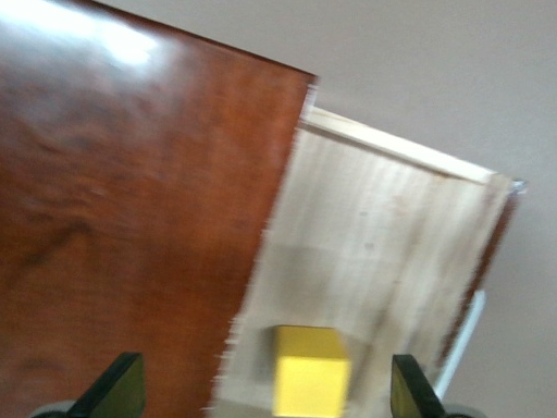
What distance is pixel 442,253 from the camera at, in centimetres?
About 29.8 centimetres.
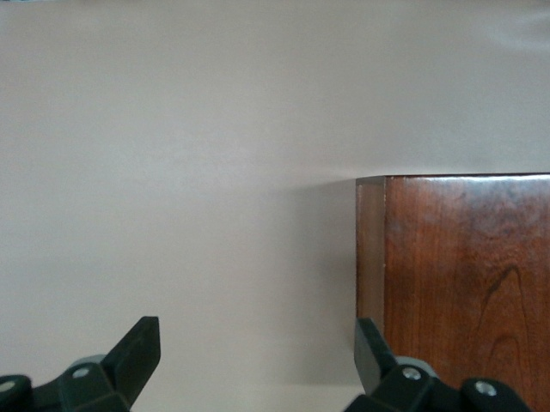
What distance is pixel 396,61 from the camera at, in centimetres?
About 60.3 centimetres.
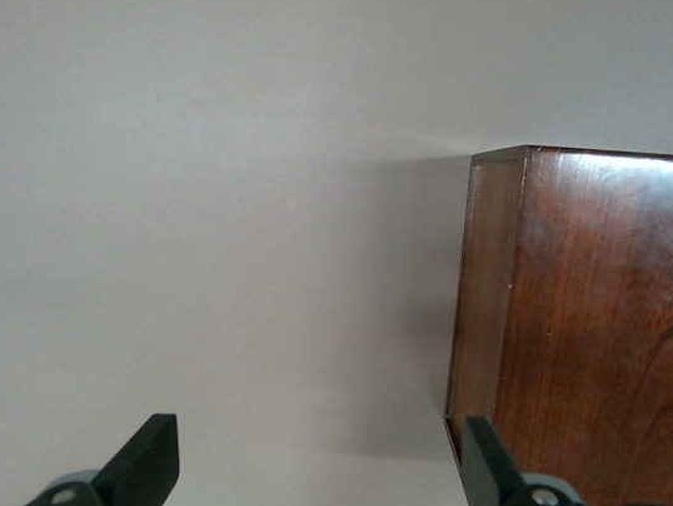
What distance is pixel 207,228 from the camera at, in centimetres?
About 62.1 centimetres.
